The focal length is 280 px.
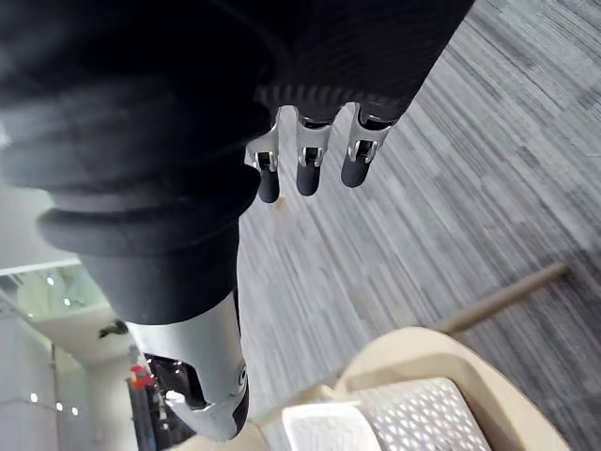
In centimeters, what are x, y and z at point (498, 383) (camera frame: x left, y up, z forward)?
(-24.1, -17.2, 32.9)

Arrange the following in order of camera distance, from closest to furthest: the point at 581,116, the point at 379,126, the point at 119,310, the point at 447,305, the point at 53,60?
the point at 53,60 < the point at 119,310 < the point at 379,126 < the point at 581,116 < the point at 447,305

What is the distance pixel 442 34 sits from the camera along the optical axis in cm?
6.6

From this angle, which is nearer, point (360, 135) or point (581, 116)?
point (360, 135)

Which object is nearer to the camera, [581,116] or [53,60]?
[53,60]

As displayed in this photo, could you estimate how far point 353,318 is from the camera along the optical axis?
44.84 inches

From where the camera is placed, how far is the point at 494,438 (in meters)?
0.305

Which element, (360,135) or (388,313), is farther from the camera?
(388,313)

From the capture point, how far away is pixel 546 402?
59.4 cm

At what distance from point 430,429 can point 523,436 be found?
9.6 cm

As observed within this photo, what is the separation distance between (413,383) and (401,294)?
584 millimetres

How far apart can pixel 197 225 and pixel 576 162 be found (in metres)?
0.724

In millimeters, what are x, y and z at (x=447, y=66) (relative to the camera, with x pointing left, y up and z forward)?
(-384, 423, 699)

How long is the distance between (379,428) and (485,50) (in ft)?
2.546

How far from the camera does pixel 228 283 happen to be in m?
0.063

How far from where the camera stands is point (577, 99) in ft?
1.634

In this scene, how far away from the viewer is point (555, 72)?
52.1 centimetres

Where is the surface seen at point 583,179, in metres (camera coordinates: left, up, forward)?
(-0.532, 0.104, 0.507)

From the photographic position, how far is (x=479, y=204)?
0.669 meters

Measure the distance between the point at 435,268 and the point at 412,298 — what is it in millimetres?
132

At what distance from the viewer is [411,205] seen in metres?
0.830

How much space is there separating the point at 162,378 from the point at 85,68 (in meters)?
0.058

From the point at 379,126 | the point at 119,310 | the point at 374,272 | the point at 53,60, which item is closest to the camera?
the point at 53,60
